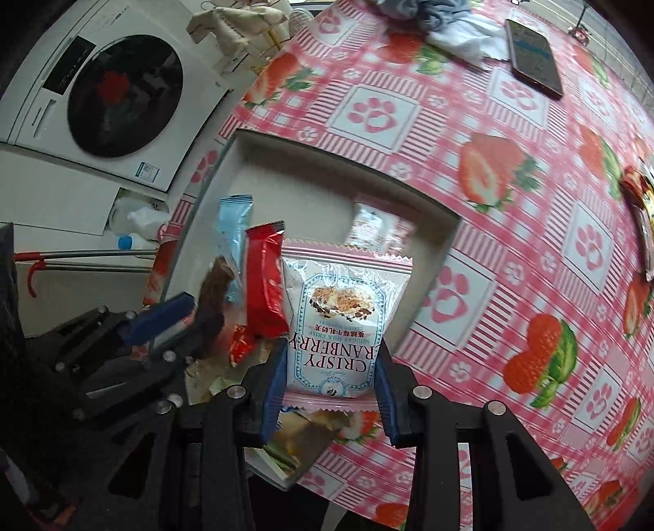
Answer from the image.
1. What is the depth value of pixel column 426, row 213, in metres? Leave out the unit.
0.175
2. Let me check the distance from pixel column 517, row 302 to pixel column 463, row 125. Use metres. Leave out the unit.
0.155
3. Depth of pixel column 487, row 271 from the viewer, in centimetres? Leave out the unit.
16.5
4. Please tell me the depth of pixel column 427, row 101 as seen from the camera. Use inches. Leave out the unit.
6.8
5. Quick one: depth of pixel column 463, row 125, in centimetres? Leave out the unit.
16.6
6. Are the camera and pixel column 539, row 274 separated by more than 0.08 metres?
yes
